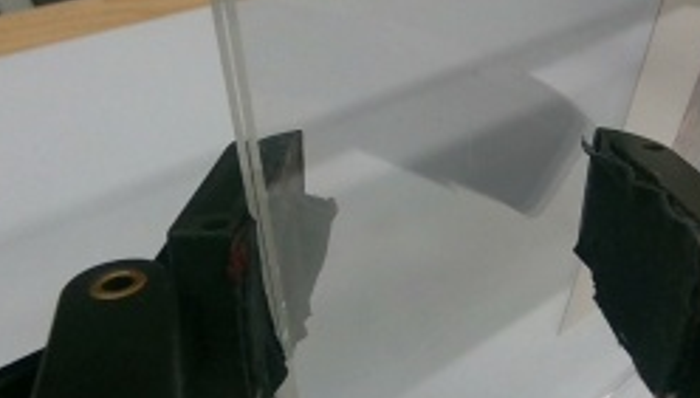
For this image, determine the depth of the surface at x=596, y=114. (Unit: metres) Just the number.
0.138
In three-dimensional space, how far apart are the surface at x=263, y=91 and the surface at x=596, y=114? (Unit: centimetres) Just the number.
8.9
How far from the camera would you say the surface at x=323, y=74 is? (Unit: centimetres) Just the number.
8.4
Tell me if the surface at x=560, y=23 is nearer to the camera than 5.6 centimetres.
no
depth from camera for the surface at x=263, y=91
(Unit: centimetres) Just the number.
8.1
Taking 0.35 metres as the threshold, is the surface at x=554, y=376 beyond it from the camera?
no
